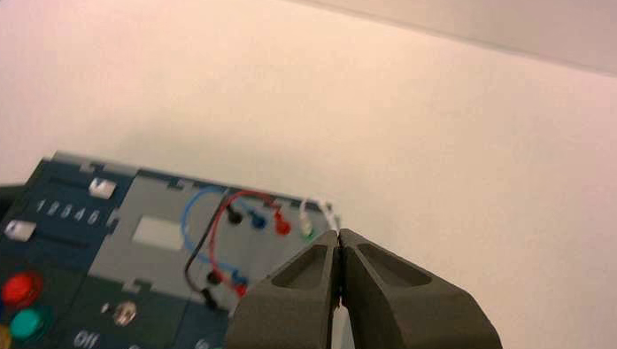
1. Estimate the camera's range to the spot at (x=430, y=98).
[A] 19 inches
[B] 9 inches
[A] 19 inches
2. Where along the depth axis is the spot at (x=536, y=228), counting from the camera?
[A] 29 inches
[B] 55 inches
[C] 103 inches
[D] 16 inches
[D] 16 inches
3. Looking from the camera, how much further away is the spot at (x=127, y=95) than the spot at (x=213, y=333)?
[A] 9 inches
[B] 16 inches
[A] 9 inches
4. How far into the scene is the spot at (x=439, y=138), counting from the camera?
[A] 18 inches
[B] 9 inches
[A] 18 inches
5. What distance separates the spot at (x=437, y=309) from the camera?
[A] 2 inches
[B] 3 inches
[B] 3 inches
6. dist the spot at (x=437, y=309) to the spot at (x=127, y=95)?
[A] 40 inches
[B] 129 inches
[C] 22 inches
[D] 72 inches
[C] 22 inches
